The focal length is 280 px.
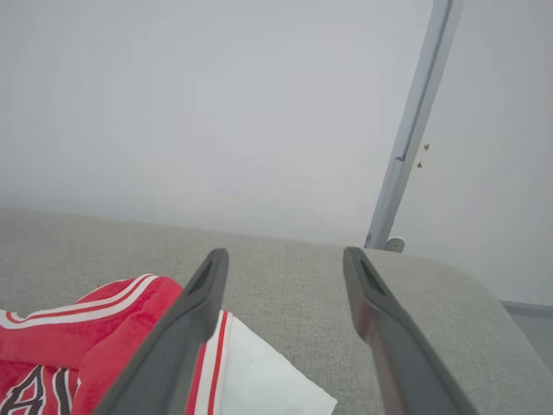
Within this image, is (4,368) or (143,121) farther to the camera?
(143,121)

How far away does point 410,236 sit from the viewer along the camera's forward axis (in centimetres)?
65.0

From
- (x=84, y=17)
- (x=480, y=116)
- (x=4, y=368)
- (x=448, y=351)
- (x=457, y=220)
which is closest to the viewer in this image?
(x=4, y=368)

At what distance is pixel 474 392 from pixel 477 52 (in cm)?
51.1

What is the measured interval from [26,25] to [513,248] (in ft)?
3.513

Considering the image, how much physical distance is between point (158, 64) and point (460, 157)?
58.7 centimetres

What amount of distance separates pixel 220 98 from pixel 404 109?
1.070 feet

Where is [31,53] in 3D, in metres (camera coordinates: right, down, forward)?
(-0.423, -0.265, 0.477)

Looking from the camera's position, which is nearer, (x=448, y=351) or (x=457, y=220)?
(x=448, y=351)

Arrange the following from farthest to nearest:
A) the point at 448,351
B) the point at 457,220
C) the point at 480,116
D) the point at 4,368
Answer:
the point at 457,220 > the point at 480,116 > the point at 448,351 > the point at 4,368

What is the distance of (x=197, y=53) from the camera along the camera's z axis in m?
0.465

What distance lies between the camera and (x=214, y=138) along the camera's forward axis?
0.535 meters

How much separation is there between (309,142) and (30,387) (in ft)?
1.561

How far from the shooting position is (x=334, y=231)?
2.041ft

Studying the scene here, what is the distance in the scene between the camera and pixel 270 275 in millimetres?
360

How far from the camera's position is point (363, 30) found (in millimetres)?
440

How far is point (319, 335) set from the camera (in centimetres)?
28.8

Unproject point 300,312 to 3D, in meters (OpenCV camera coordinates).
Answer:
(0.026, 0.115, 0.311)

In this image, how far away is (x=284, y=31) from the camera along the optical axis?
44.5 centimetres

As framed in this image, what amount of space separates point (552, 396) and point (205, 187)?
1.878 feet

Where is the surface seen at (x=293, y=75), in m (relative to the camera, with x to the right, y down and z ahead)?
(0.028, -0.220, 0.475)

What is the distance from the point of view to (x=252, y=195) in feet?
1.938

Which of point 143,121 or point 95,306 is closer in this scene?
point 95,306
